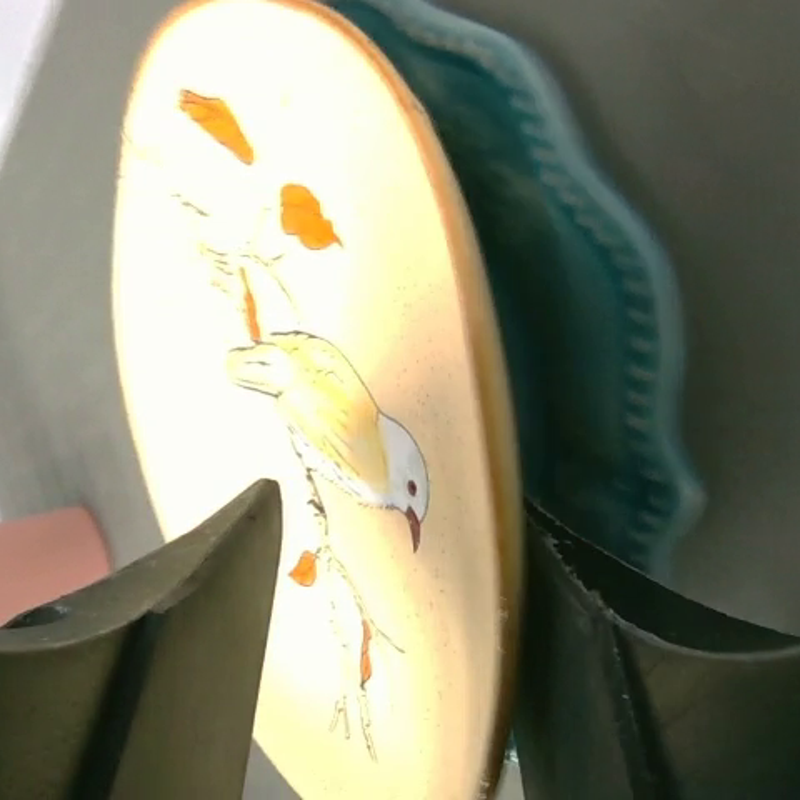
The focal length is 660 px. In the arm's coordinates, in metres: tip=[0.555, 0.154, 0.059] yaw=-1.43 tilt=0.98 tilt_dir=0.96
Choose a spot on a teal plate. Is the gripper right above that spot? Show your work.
Teal plate: pixel (584, 284)
Spot straight below the gripper: (473, 462)
Gap right in the picture ≈ 0.041 m
Gap up in the picture ≈ 0.050 m
Picture right, in the arm's axes = (cos(yaw), sin(yaw)) = (cos(-1.43), sin(-1.43)) = (0.140, -0.990)
Picture up, in the arm's axes = (-sin(yaw), cos(yaw)) = (0.990, 0.140)
Move = gap right × picture right + gap up × picture up = 0.041 × (0.140, -0.990) + 0.050 × (0.990, 0.140) = (0.055, -0.034) m
Target = tip + move = (0.555, 0.154) + (0.055, -0.034) = (0.610, 0.120) m
Distance to move = √(0.055² + (-0.034)²) = 0.065 m
Lined up (within 0.02 m)? 0.065 ≥ 0.02, so no
